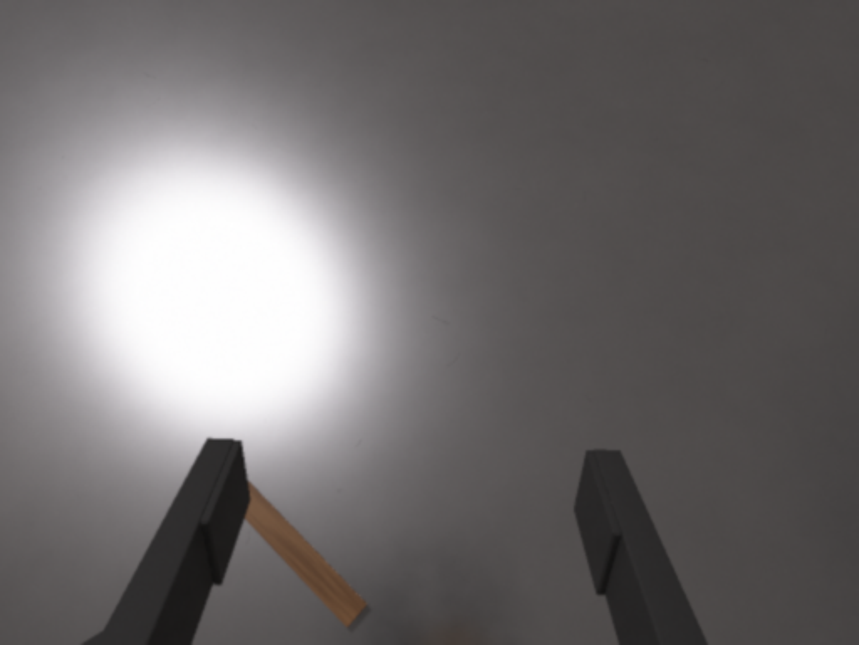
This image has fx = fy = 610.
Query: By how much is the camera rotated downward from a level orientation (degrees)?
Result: 66°.
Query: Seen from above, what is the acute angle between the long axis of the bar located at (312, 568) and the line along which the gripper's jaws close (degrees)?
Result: 41°.
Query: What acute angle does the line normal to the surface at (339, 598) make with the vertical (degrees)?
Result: 0°.
